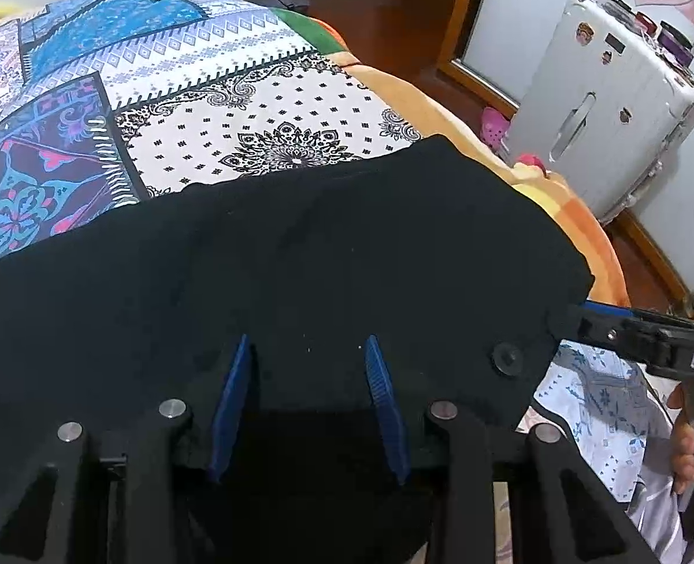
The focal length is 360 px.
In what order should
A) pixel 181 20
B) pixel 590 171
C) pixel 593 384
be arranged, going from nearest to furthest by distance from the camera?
pixel 593 384 < pixel 181 20 < pixel 590 171

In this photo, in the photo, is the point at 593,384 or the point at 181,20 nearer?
the point at 593,384

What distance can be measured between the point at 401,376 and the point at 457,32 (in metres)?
1.368

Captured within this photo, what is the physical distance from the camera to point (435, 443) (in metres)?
0.072

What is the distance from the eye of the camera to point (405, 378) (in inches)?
3.72

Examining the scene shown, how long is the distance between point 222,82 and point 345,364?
289mm

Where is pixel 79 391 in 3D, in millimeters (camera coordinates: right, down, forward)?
(-108, 48, 110)

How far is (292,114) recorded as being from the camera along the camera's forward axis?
27.9 centimetres

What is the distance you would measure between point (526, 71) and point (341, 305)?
1278mm

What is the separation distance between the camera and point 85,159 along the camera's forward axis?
0.695 ft

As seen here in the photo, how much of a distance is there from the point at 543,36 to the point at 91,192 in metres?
1.280

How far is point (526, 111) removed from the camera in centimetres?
79.1

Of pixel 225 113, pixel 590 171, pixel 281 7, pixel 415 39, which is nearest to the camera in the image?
pixel 225 113

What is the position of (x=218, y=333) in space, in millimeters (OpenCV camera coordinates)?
(-49, 20, 130)

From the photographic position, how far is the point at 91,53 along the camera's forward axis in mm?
245

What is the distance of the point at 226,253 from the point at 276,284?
27 millimetres

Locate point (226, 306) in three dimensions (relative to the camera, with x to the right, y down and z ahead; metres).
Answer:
(-0.048, 0.010, 0.137)

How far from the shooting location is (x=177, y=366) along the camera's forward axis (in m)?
0.121

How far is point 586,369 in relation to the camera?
188 mm

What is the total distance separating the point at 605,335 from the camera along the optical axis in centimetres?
14.5

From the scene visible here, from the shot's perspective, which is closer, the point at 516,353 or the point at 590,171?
the point at 516,353

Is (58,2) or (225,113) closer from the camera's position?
(225,113)

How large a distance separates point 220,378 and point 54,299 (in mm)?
107
